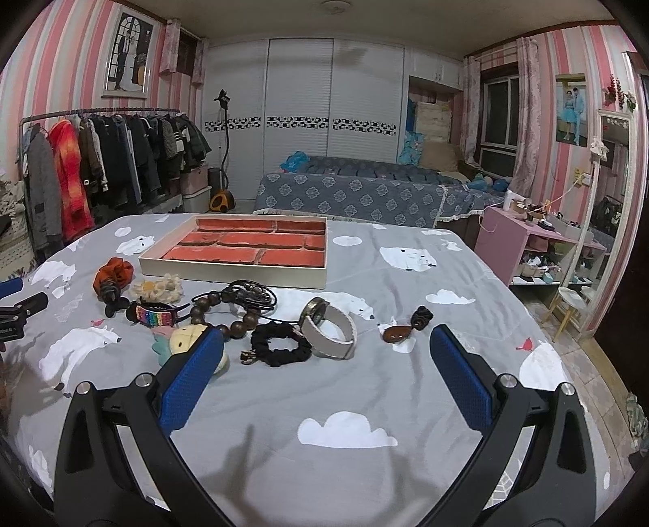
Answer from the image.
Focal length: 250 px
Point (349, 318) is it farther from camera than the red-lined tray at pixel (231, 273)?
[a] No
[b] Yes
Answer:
[a]
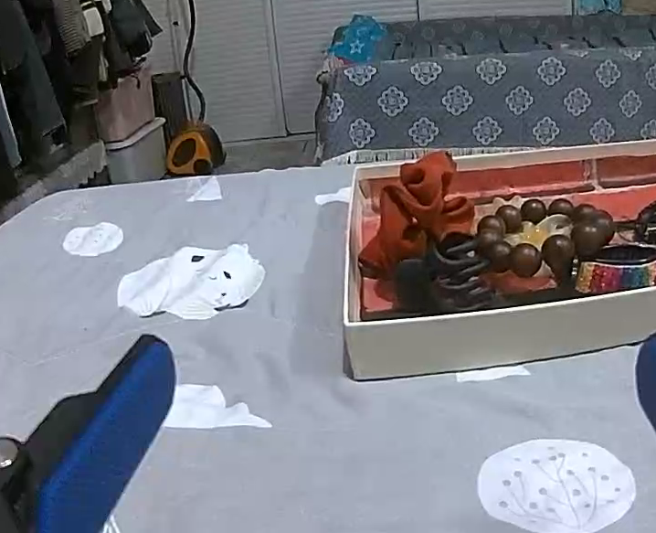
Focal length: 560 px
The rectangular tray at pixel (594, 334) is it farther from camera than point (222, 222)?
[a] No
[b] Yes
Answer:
[a]
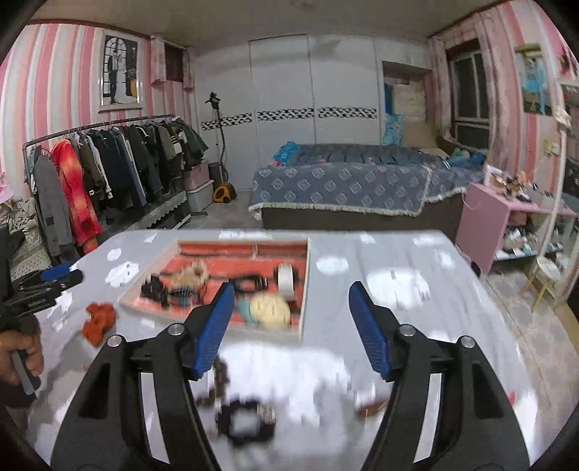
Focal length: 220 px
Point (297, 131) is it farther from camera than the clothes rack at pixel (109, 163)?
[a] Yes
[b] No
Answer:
[a]
